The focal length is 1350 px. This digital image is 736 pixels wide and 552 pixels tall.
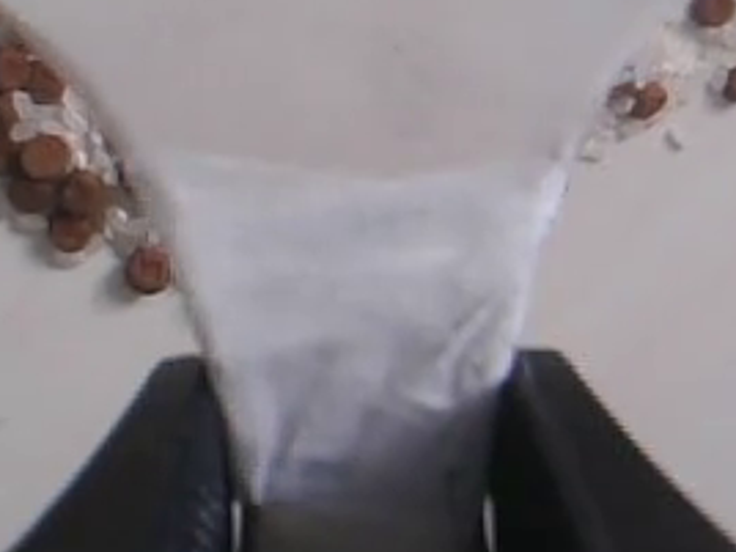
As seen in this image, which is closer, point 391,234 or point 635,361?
point 391,234

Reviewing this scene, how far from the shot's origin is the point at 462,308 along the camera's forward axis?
10.4 cm

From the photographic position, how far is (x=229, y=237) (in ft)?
0.334

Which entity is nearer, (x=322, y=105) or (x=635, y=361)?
(x=322, y=105)

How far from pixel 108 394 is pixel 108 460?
0.476 feet

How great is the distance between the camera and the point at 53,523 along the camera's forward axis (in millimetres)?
92

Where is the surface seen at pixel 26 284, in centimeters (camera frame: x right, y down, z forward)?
(-5.8, 0.1, 23.0)

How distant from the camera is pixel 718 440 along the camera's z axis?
0.286 metres

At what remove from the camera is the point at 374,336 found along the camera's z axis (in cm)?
10.5

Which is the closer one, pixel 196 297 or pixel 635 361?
pixel 196 297

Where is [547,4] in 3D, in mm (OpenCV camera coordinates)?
(13, -20, 96)

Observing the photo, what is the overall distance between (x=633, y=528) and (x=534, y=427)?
0.015 meters

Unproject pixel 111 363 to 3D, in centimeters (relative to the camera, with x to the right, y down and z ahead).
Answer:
(-4.5, 1.5, 24.0)

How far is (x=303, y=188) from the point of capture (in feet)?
0.331

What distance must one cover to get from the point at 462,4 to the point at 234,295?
2.8 centimetres

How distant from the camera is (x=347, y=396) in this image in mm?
107

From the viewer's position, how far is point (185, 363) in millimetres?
117

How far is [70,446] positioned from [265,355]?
147 mm

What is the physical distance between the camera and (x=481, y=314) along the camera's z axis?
10.5 cm
